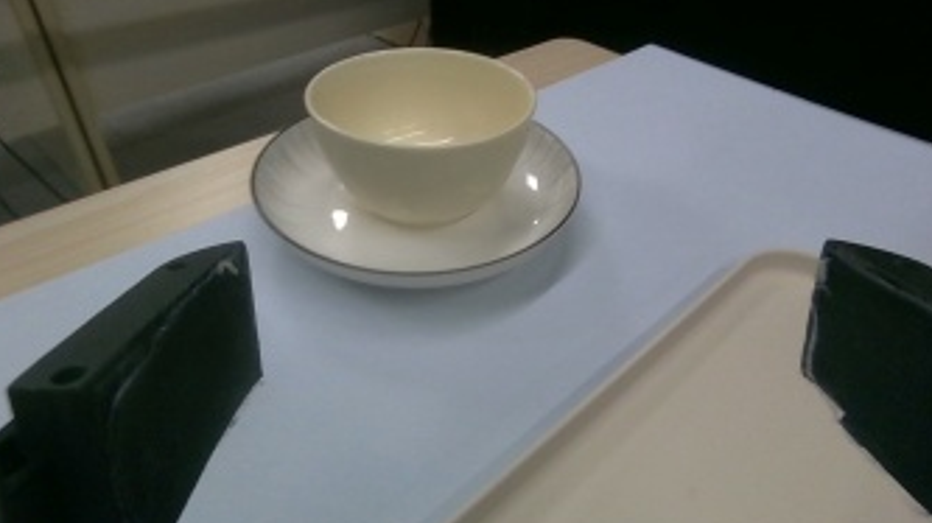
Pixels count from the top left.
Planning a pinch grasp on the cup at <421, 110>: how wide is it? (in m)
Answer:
Maybe 0.101 m.
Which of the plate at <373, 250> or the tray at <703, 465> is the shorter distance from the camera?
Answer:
The tray is in front.
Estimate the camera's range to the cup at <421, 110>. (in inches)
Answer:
I'd say 14.7 in.
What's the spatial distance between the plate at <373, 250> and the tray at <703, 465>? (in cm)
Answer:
Roughly 18.4 cm.
